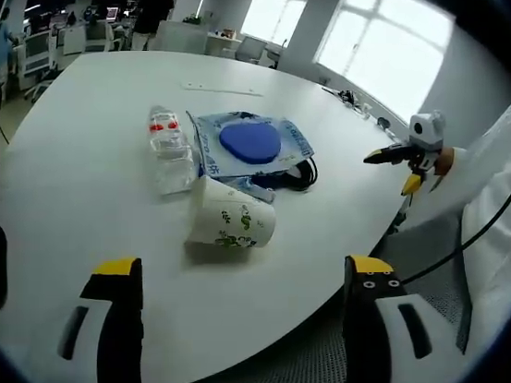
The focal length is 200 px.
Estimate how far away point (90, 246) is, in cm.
14.8
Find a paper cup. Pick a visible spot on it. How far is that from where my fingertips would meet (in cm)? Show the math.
Where the fingertips would meet: at (239, 249), depth ≈ 12.4 cm
Paper cup: at (230, 218), depth ≈ 18.5 cm
Ahead = object depth - fingertip depth = 18.5 - 12.4 = 6.1 cm
Right of the fingertips ≈ -1.0 cm
Down from the fingertips ≈ -0.8 cm
Total distance = √(ahead² + right² + down²) = √(6.1² + (-1.0)² + (-0.8)²) = 6.2 cm
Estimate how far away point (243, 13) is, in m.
3.532
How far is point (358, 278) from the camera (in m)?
0.080
